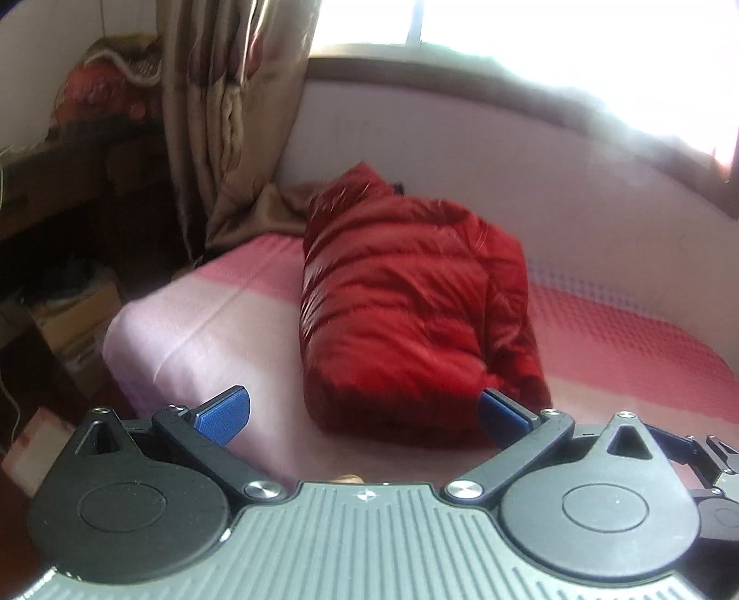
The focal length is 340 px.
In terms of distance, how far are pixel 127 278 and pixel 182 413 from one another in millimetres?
1039

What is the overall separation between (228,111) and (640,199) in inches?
35.89

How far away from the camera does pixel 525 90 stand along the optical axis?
544mm

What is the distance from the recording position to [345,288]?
0.30 metres

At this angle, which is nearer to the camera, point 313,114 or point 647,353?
point 647,353

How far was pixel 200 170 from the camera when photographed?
73.8 cm

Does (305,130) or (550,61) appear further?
(305,130)

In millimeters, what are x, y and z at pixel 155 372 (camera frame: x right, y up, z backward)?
(-255, -74, -345)

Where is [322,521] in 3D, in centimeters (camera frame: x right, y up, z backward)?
(-0.9, -3.7, -5.2)

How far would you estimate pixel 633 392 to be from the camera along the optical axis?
36.1 centimetres

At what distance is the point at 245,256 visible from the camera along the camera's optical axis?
587 millimetres

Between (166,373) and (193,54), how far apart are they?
0.77m

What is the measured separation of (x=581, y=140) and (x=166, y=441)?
2.513ft

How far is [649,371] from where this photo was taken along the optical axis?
1.316ft

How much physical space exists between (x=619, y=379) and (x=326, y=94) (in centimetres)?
82.8

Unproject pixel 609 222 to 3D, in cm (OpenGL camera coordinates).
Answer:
(49.6, 18.2, -57.5)

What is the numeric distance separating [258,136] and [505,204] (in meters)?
0.59

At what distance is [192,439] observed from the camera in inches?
2.97

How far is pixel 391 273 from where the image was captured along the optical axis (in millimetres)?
299

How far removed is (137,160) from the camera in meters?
0.72

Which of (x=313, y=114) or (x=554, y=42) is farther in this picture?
(x=313, y=114)

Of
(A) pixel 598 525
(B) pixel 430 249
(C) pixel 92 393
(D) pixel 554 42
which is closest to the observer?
(A) pixel 598 525

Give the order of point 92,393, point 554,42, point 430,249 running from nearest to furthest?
1. point 430,249
2. point 554,42
3. point 92,393
